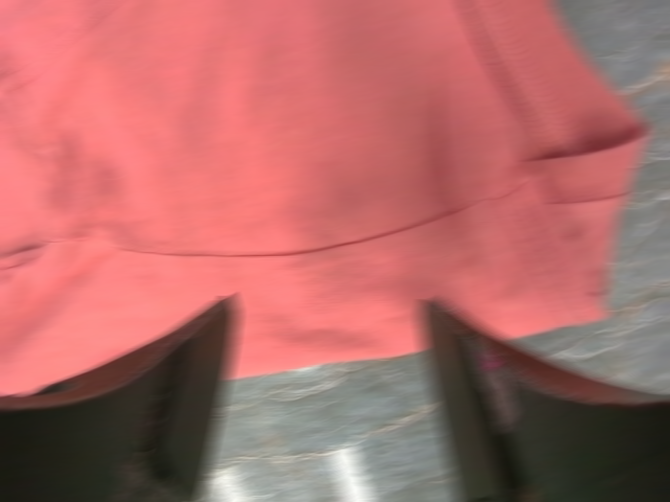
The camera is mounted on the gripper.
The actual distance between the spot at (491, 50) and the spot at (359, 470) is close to 8.7 in.
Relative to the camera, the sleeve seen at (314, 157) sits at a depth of 7.3 in.
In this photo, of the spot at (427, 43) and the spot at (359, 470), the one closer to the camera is the spot at (427, 43).
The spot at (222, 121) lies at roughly 7.4 in from the camera.
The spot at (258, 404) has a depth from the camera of 9.0 in.
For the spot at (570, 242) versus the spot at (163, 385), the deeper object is the spot at (570, 242).
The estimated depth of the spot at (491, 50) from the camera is 6.5 in.
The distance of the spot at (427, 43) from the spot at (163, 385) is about 6.2 in.
